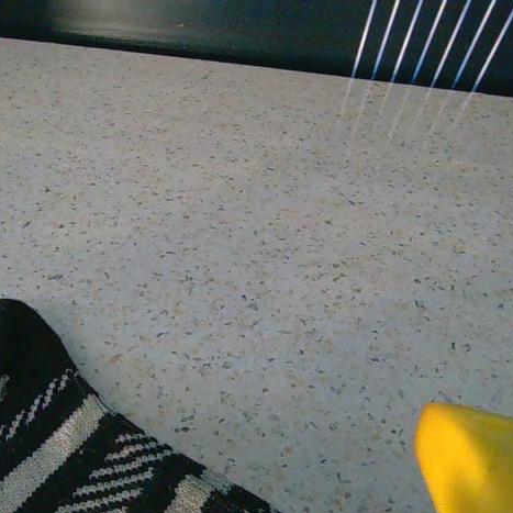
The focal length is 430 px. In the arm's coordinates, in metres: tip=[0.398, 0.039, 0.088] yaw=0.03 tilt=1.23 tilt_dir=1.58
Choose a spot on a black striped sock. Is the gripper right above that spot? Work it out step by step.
Black striped sock: pixel (60, 445)
Where the gripper would land: (191, 512)
Offset right in the image ≈ -0.047 m
Offset up in the image ≈ 0.020 m
Image right, in the arm's axes = (cos(yaw), sin(yaw)) = (cos(0.03), sin(0.03)) = (1.000, 0.030)
Image up, in the arm's axes = (-sin(yaw), cos(yaw)) = (-0.030, 1.000)
Move = offset right * image right + offset up * image up = -0.047 * (1.000, 0.030) + 0.020 * (-0.030, 1.000) = (-0.048, 0.019) m
Goal = tip + move = (0.398, 0.039) + (-0.048, 0.019) = (0.350, 0.058) m
Length of the move = sqrt((-0.048)^2 + 0.019^2) = 0.052 m
Lined up (within 0.02 m)? 0.052 >= 0.02, so no
